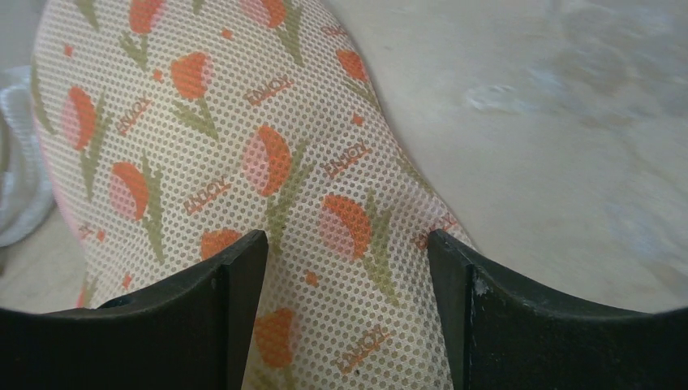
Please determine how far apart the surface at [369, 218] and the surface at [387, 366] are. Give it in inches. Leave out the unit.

2.3

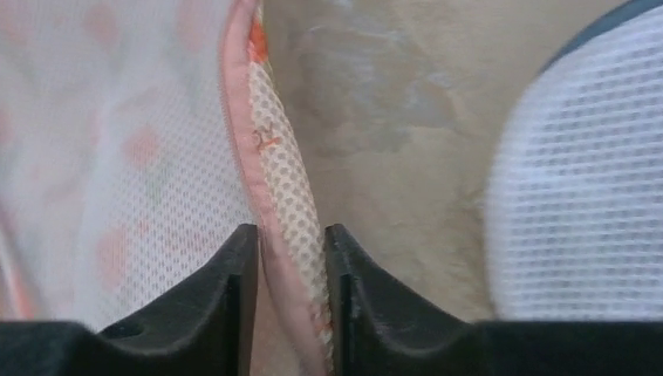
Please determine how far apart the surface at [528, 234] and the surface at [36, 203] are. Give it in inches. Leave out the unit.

8.0

